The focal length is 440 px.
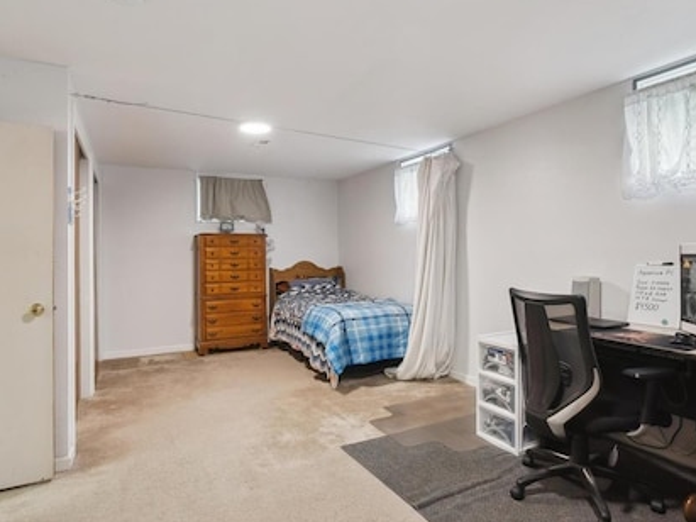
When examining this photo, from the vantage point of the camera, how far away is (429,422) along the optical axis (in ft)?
10.4

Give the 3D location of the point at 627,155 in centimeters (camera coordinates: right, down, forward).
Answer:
(177, -67, 276)

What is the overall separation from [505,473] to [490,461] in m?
0.15

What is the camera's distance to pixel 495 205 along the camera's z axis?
382 cm

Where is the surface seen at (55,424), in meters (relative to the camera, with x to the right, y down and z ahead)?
(-1.69, 0.94, 2.52)

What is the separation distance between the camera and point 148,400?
146 inches

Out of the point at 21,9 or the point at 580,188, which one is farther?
the point at 580,188

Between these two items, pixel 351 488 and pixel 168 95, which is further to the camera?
pixel 168 95

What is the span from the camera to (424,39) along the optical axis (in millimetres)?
2276

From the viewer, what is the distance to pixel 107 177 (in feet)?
17.3

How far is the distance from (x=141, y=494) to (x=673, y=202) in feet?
11.1

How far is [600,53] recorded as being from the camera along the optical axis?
2413 millimetres

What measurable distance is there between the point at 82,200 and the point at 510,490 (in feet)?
12.5

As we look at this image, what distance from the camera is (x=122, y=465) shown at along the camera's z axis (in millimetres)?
2573

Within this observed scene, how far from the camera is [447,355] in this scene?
4.26 metres

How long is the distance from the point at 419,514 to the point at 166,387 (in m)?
2.85

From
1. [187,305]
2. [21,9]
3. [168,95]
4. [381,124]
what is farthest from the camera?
[187,305]

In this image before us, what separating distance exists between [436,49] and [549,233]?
1699mm

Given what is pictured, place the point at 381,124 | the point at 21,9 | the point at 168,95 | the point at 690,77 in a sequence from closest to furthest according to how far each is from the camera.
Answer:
1. the point at 21,9
2. the point at 690,77
3. the point at 168,95
4. the point at 381,124

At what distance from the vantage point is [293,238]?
6.28 m

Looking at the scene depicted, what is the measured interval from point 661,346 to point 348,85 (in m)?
2.31

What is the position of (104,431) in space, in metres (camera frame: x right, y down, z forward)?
(-1.70, 1.19, 3.06)
